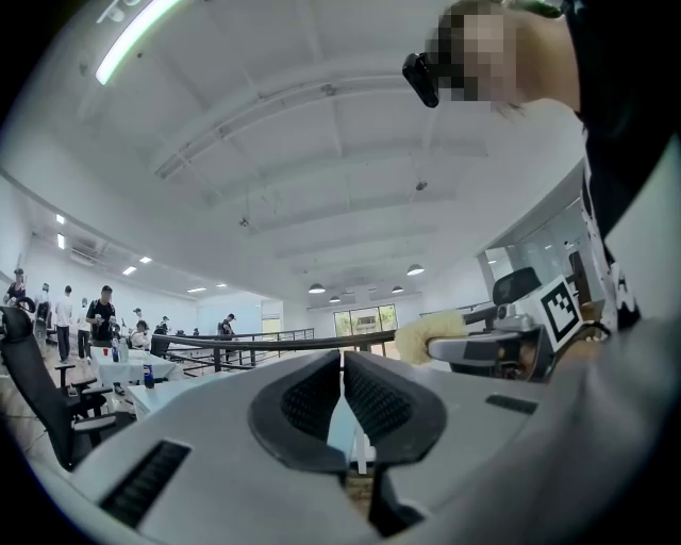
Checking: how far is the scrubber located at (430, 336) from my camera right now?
That's 0.17 m.
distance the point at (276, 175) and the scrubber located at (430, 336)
Looks like 3.33 m.
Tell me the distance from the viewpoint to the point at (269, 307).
Depth: 5.79 m.
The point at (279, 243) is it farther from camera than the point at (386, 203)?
yes
